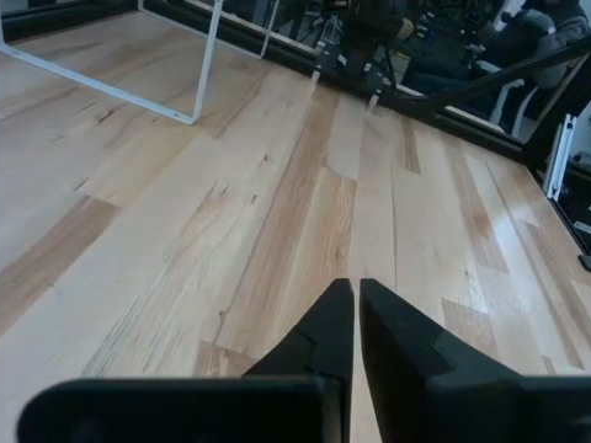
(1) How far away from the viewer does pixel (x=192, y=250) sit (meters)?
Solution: About 0.293 m.
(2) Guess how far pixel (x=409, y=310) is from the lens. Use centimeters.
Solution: Roughly 8.3 cm.
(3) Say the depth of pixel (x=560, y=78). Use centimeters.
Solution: That's 65.8 cm.
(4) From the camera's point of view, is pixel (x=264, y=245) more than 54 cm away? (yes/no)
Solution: No.
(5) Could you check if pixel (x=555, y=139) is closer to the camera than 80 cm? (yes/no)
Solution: Yes.
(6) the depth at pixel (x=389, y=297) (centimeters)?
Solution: 9.1 cm from the camera.
